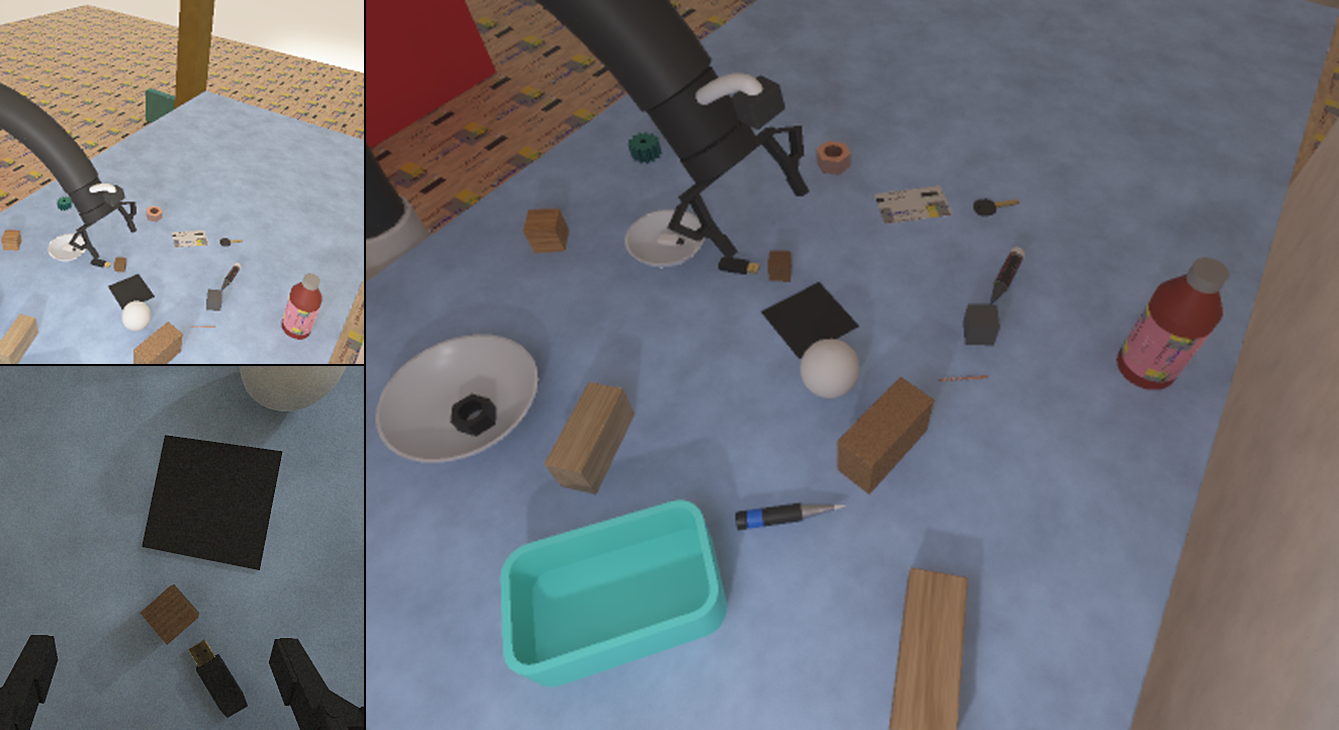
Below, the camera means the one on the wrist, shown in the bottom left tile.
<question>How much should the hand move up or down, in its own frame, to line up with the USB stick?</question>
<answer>5.8 cm down</answer>
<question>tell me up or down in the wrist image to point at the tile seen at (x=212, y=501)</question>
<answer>Up</answer>
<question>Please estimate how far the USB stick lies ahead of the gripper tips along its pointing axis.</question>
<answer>3.2 cm</answer>
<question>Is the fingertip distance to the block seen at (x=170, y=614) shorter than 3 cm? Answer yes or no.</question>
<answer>No</answer>
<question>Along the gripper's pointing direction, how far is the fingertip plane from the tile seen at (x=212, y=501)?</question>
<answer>9.7 cm</answer>
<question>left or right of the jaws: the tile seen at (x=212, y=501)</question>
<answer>Right</answer>
